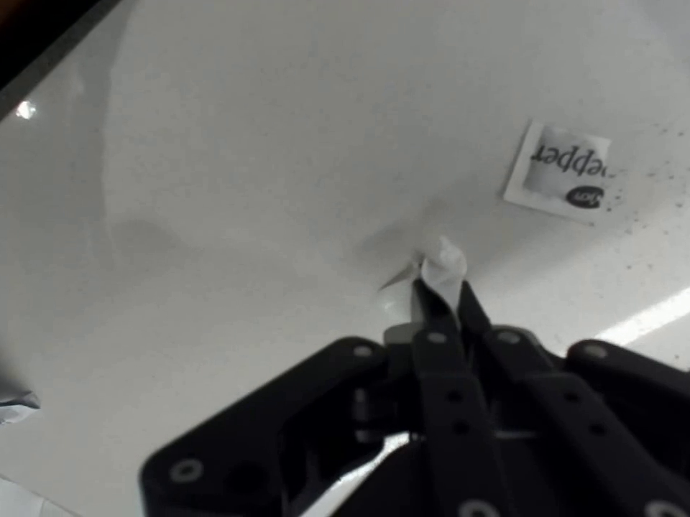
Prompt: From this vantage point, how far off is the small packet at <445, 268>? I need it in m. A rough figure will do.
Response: I'd estimate 0.17 metres.

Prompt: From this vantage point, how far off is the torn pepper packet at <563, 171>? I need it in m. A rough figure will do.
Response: I'd estimate 0.16 metres.

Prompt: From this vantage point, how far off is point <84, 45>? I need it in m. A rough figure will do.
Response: I'd estimate 0.18 metres.

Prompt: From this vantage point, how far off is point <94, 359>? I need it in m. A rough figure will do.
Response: I'd estimate 0.21 metres.

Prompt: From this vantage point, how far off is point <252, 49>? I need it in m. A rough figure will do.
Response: I'd estimate 0.17 metres.

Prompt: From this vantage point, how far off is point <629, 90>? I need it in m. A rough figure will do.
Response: I'd estimate 0.15 metres.

